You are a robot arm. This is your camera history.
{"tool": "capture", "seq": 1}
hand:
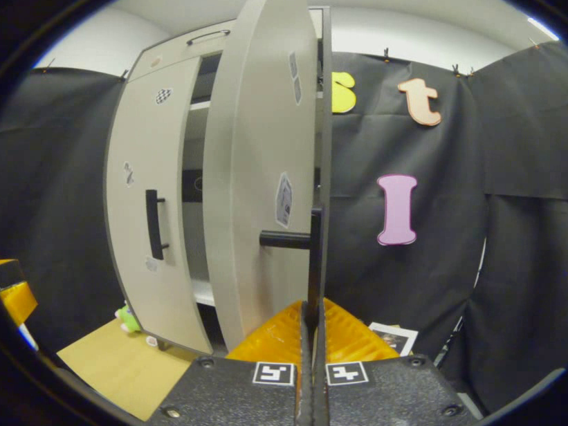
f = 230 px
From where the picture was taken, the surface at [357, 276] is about 34.0 inches away.
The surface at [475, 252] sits 28.7 inches from the camera.
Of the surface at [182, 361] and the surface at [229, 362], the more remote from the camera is the surface at [182, 361].
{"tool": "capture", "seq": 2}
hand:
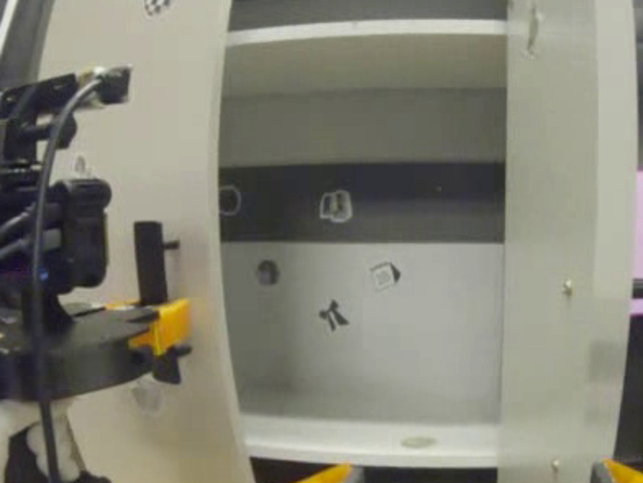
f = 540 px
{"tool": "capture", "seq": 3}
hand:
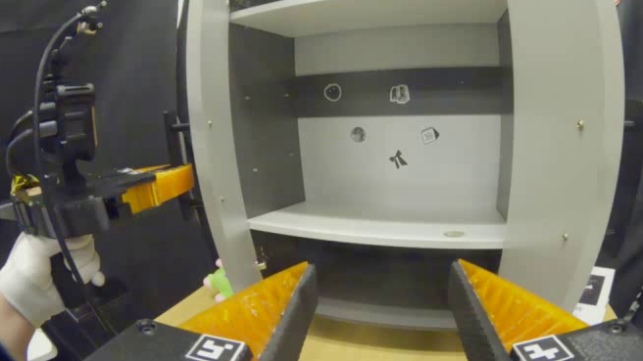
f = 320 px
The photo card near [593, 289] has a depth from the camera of 19.8 inches.
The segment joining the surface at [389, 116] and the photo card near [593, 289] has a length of 28.2 inches.
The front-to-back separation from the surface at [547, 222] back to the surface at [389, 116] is 19.8 inches.
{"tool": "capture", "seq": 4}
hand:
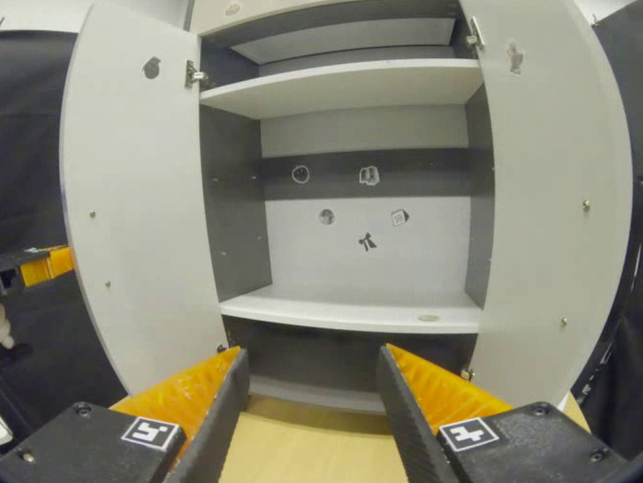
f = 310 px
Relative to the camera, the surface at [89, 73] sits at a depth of 10.0 inches.
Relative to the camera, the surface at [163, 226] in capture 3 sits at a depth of 45.5 inches.
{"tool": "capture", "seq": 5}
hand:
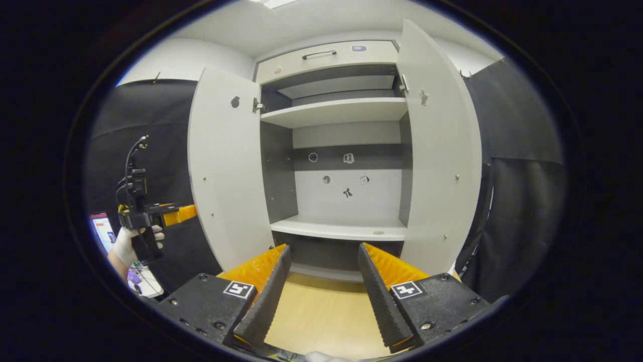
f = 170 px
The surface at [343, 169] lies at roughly 29.2 inches from the camera.
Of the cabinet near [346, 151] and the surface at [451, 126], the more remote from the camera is the cabinet near [346, 151].
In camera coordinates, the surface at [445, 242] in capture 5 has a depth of 6.5 inches.
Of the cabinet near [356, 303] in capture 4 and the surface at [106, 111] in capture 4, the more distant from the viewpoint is the cabinet near [356, 303] in capture 4.
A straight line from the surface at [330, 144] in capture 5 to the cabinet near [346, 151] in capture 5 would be 3.2 inches long.
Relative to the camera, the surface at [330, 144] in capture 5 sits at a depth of 28.3 inches.
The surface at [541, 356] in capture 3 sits 2.3 inches from the camera.
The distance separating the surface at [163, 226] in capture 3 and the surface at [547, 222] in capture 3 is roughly 49.8 inches.
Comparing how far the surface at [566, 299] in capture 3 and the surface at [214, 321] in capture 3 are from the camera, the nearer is the surface at [214, 321] in capture 3.
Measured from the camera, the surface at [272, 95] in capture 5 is 21.0 inches away.
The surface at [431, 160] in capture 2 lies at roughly 27.7 inches from the camera.
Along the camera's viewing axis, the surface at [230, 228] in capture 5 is 16.2 inches out.
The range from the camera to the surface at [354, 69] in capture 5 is 15.6 inches.
